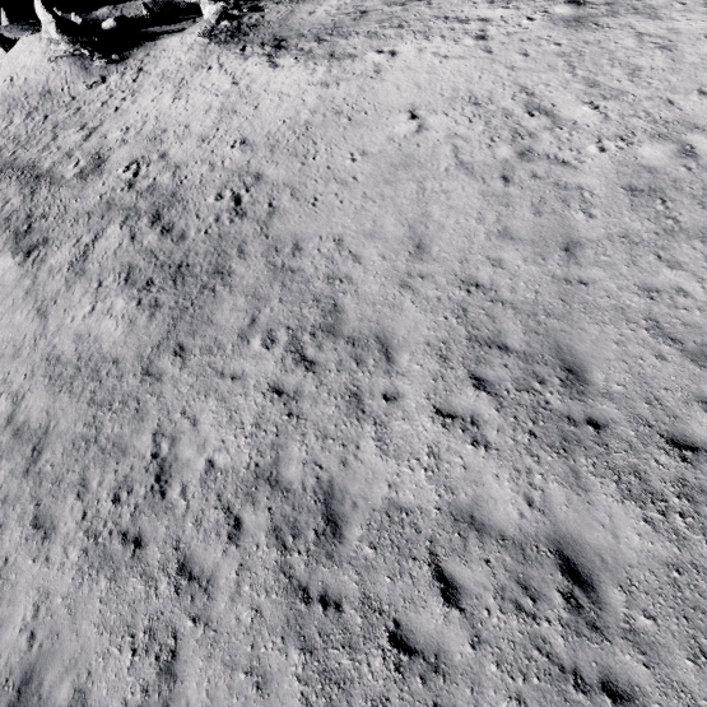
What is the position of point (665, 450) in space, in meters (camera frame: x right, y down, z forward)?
(5.52, 1.71, 7.03)

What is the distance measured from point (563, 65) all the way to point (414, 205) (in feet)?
33.6

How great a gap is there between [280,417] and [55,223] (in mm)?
16681

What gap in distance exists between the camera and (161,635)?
6964mm

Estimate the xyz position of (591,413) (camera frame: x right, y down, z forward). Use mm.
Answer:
(4663, 1168, 7822)

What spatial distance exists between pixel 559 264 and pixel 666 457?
220 inches

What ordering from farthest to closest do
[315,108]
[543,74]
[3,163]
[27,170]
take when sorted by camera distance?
[3,163] > [27,170] > [315,108] > [543,74]

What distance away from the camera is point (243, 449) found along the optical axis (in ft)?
30.0

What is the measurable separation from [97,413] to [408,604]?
9150 millimetres

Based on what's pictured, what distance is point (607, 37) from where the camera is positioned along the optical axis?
17.1 metres

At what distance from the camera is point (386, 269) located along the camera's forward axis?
12.0 metres

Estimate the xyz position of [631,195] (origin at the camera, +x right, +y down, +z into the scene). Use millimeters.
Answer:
(8056, -4572, 11594)

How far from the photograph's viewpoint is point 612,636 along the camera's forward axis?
5561 mm

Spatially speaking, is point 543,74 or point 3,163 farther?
point 3,163

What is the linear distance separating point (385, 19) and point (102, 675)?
3369 cm

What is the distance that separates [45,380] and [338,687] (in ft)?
38.1

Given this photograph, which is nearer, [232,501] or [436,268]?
[232,501]

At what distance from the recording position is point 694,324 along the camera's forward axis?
856 centimetres

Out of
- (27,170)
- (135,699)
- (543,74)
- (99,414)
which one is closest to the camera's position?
(135,699)

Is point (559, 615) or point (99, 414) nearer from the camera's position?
point (559, 615)

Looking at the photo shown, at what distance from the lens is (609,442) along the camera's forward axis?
24.2 ft

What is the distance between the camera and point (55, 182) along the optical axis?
2189 centimetres

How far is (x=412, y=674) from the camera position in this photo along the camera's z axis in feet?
19.0
